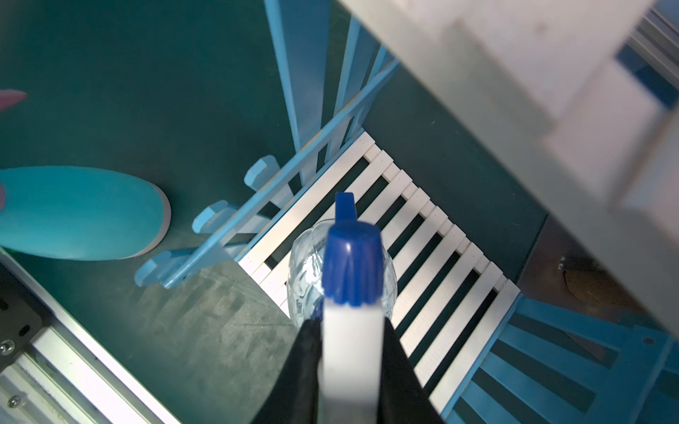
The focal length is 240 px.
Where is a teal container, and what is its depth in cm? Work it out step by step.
Pixel: (74, 212)
Edge pixels: (85, 167), (85, 260)
Apparent size = 260 − 167 = 93 px
True size ≈ 7.5 cm
Depth = focal length × true size / apparent size = 240 × 7.5 / 93 = 19.4 cm
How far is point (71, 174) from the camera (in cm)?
17.6
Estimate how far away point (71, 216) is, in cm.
17.6
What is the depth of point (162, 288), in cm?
26.8
